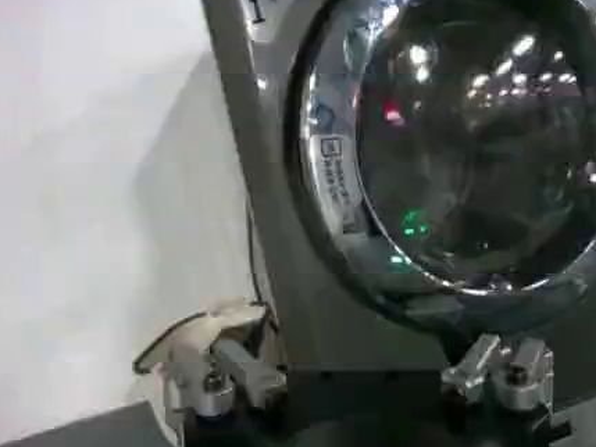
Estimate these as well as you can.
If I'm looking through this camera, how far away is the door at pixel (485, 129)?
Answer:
~2.2 feet
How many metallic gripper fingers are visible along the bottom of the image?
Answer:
Two gripper fingers.
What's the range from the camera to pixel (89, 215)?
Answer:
~4.1 feet
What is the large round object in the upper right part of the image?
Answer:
It is the round glass door of a front-loading appliance that resembles a washing machine.
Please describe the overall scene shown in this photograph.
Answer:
The photograph shows a close view of a grey front-loading appliance, which appears to be a washing machine, tilted in the frame beside a plain white surface. Its round, glossy window reflects bright lights along with small red and green glows. Parts of a mechanical gripper are visible along the lower edge.
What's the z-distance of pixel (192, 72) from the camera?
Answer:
~4.2 feet
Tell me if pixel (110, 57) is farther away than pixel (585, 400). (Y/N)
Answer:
Y
